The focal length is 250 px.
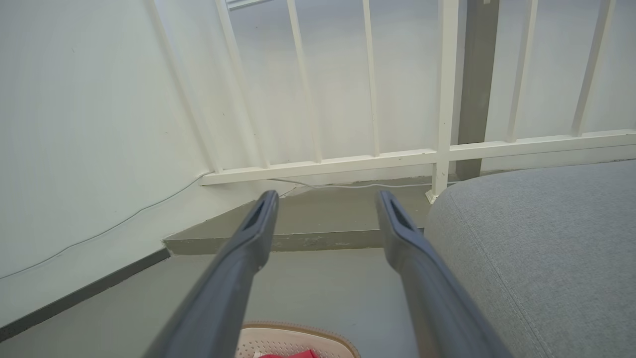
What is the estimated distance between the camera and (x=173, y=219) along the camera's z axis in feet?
2.841

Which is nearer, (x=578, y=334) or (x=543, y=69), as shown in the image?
(x=578, y=334)

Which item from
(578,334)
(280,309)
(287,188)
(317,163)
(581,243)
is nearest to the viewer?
(578,334)

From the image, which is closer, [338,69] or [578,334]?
[578,334]

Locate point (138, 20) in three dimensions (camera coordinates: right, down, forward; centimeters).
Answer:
(-51.3, -45.0, 66.6)

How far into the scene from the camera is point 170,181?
0.827m

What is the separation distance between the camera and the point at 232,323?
2.58 inches

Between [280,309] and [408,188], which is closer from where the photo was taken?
[280,309]

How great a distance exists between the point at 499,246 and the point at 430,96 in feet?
2.212

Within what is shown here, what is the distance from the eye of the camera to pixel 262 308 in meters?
0.632

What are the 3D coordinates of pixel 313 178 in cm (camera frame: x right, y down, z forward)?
(-1.8, 0.2, 101.9)

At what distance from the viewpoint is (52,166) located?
2.068 ft

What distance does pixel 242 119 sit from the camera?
0.913 meters

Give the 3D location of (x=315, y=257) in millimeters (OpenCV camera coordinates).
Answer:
(-9, 248, 758)

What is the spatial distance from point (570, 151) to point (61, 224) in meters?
1.644

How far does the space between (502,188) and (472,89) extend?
554 millimetres

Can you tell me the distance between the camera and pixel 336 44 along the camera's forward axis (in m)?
0.804

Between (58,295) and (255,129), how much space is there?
2.668ft

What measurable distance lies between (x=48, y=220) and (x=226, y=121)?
59.2 cm

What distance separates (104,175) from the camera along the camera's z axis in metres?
0.711

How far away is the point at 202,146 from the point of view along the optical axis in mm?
846

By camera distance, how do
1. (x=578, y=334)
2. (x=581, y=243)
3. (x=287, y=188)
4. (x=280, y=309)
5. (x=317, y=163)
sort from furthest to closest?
1. (x=287, y=188)
2. (x=317, y=163)
3. (x=280, y=309)
4. (x=581, y=243)
5. (x=578, y=334)

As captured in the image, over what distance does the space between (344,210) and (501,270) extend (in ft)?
1.893
